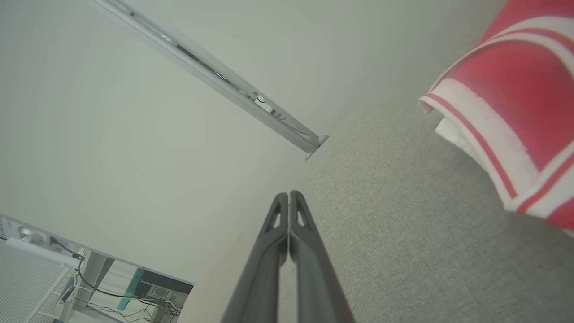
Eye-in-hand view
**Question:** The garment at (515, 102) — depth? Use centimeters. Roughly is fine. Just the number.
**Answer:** 13

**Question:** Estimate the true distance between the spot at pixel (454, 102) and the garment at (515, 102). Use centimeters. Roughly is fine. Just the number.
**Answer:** 3

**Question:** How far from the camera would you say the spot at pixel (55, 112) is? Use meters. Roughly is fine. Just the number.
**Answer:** 0.61

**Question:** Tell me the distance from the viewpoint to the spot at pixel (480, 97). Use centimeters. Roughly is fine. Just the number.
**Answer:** 14

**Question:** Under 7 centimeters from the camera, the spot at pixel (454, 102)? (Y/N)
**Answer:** N.

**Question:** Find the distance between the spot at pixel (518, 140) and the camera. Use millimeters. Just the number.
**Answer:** 122

